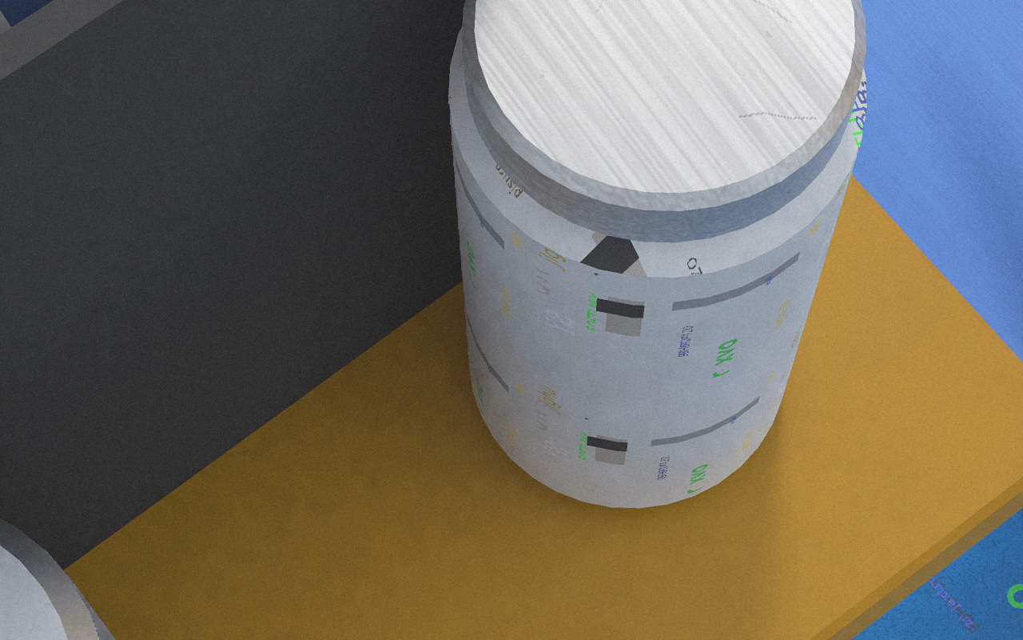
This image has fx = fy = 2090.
Range to the jar at (646, 226)? Tell me briefly. Answer: Somewhere near 31.5 centimeters.
Range to the spot at (725, 174)? Tell me briefly. Answer: Somewhere near 31.0 centimeters.
Range to the spot at (29, 491)? Tell me briefly. Answer: Somewhere near 39.4 centimeters.
